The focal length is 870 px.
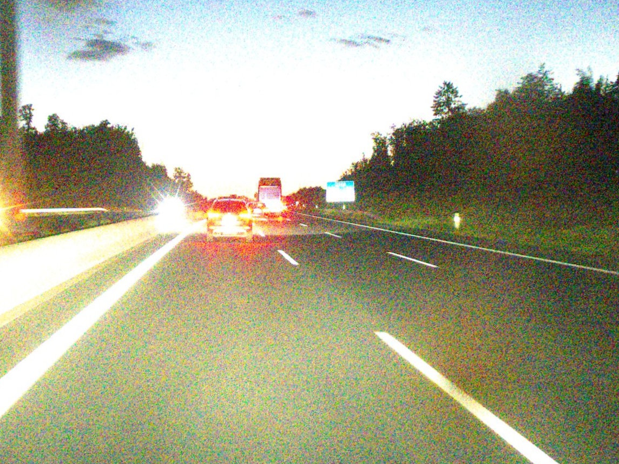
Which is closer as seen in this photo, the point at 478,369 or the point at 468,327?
the point at 478,369

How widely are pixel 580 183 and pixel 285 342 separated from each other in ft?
117

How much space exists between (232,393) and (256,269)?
13.1 m

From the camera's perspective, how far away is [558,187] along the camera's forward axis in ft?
151

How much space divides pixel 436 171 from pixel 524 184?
27726 mm

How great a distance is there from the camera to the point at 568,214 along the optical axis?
41.8 metres

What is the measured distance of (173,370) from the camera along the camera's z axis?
7.97m

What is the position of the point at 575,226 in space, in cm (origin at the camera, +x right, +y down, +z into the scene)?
(1028, -21, 3492)

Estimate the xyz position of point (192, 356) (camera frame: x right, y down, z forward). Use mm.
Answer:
(-1171, 1190, 8706)

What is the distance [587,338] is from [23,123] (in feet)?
37.1

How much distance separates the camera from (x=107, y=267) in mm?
19962

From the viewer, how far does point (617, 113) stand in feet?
150

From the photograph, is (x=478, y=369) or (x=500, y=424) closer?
(x=500, y=424)

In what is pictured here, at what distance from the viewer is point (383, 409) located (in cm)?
673

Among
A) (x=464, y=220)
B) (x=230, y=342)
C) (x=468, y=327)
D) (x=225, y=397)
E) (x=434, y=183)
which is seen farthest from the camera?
(x=434, y=183)

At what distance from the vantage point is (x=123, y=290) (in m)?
14.9

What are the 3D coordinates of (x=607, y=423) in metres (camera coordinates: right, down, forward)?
(2.14, 1.31, 6.54)

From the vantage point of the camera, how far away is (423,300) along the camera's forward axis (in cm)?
1443

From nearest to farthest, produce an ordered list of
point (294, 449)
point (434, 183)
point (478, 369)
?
point (294, 449), point (478, 369), point (434, 183)

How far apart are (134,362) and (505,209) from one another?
44.8 meters

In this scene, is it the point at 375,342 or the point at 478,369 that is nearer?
the point at 478,369

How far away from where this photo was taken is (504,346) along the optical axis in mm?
9908

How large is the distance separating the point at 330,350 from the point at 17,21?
10656 mm
